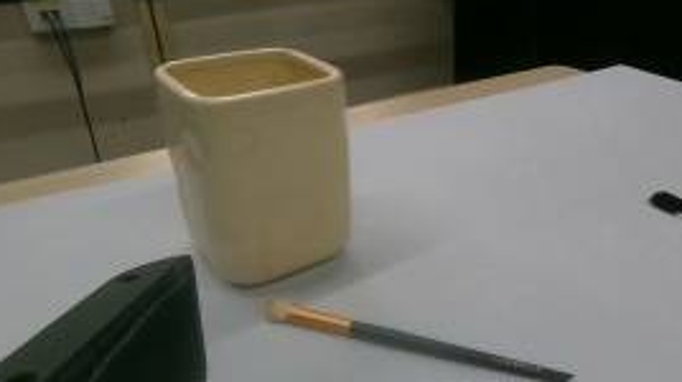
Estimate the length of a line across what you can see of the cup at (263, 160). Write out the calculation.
Real size ≈ 13.3 cm
Endpoints: (243, 53), (286, 275)
Size in pixels = sqrt((286 - 243)^2 + (275 - 53)^2) = 226 px
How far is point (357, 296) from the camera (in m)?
0.307
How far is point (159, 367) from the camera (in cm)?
7.4
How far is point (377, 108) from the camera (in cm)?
62.6
